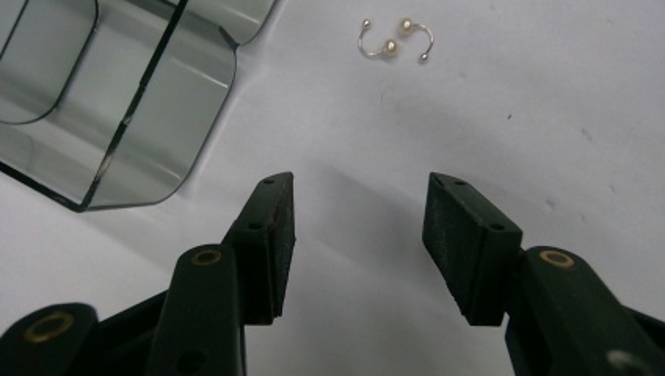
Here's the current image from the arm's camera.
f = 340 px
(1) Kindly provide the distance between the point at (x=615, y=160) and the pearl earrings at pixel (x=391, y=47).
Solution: Around 8.8 centimetres
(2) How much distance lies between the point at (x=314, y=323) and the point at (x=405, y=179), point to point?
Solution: Around 6.3 centimetres
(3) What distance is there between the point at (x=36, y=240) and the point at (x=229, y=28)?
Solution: Around 11.3 centimetres
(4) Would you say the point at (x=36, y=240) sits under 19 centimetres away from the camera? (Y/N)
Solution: Y
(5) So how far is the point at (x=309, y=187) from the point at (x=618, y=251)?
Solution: Around 11.0 centimetres
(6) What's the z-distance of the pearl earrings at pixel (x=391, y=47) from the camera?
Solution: Around 12.1 centimetres
